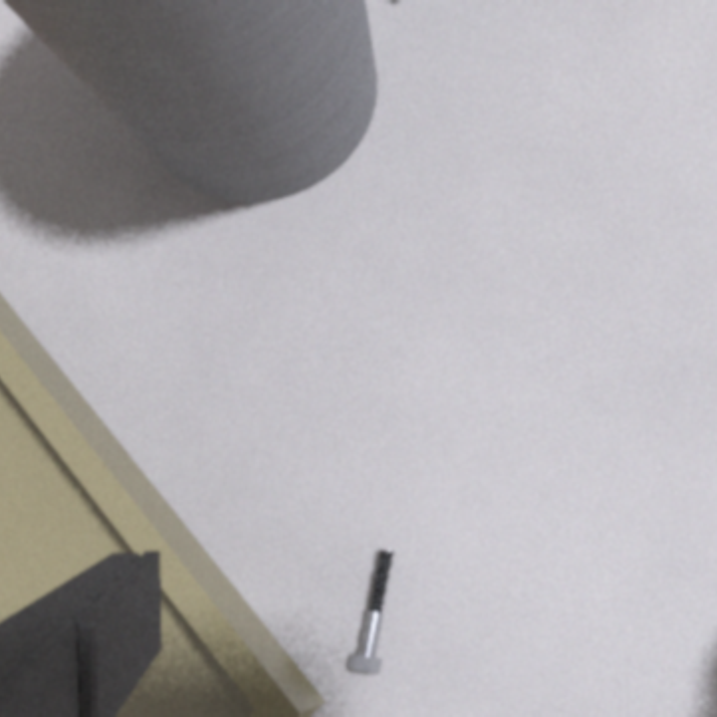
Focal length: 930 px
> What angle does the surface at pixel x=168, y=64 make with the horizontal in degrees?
87 deg
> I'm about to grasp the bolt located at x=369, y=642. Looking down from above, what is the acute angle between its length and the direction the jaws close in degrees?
81 deg
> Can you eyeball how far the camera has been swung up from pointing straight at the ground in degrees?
18 deg
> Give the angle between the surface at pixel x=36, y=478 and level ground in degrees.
0 deg
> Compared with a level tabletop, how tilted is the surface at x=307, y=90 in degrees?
87 deg
